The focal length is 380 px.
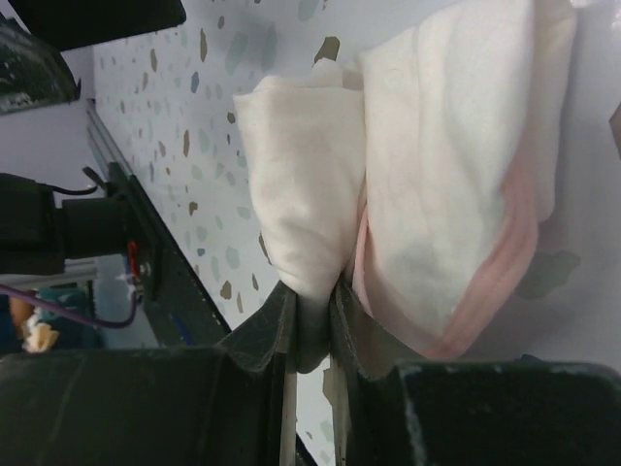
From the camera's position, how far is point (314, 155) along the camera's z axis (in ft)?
0.38

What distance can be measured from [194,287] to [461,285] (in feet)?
0.80

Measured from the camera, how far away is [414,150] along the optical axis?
0.10 metres

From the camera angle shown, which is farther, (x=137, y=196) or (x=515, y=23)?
(x=137, y=196)

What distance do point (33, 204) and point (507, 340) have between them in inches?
15.52

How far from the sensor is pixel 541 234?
94 millimetres

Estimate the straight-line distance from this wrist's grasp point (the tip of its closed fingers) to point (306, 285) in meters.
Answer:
0.03

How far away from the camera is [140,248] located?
1.249 ft

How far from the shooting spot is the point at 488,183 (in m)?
0.08

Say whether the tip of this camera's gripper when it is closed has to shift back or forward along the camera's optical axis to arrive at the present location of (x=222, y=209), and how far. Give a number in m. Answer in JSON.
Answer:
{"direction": "forward", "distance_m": 0.095}

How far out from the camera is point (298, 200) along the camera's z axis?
11.7 centimetres

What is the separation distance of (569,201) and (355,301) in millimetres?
60

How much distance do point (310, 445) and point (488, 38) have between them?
19.1 centimetres

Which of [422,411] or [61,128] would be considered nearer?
[422,411]

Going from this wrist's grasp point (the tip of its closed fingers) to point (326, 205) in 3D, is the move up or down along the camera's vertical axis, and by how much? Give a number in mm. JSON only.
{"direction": "up", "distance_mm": 28}

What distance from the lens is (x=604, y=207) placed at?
8.3 centimetres

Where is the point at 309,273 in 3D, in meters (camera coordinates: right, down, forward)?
(-0.003, 0.011, 0.122)

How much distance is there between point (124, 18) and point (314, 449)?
207 mm

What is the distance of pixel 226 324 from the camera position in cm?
26.2

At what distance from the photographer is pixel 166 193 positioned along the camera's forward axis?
0.33 m

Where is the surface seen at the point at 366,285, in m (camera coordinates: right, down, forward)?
(0.015, 0.015, 0.120)

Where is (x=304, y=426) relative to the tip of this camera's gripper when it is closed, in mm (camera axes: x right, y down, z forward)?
(-6, 79, 47)

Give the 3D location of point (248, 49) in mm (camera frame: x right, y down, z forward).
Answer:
(-36, -97, 194)

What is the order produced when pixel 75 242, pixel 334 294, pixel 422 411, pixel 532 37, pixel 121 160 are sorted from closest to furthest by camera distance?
pixel 422 411
pixel 532 37
pixel 334 294
pixel 75 242
pixel 121 160

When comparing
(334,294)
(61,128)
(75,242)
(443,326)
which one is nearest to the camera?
(443,326)

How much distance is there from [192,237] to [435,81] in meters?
0.24

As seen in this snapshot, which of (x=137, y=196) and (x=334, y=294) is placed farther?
(x=137, y=196)
